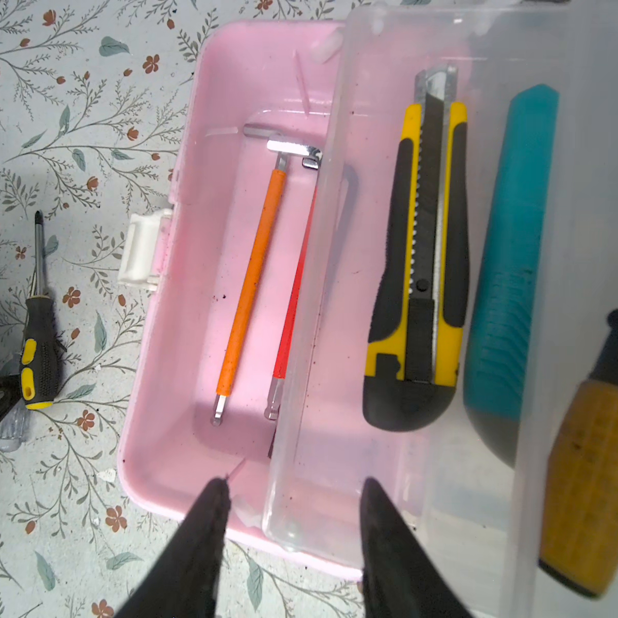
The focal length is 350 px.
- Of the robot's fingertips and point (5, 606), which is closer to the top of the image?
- The robot's fingertips.
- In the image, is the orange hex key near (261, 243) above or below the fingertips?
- Above.
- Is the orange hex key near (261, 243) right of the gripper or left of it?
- Left.
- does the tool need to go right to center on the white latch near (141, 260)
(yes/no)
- No.
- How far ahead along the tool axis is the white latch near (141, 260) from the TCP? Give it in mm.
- 162 mm.
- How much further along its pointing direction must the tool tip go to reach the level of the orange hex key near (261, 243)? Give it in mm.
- 182 mm.
